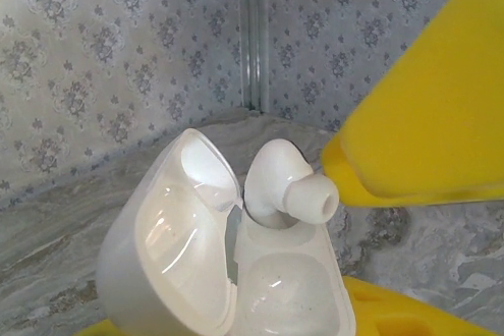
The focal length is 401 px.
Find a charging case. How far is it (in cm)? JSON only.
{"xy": [280, 311], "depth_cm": 6.4}
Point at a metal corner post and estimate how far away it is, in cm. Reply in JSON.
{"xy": [250, 6], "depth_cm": 78.2}
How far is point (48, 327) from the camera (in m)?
0.332
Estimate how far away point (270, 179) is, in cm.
8.4
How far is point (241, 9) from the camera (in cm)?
78.6
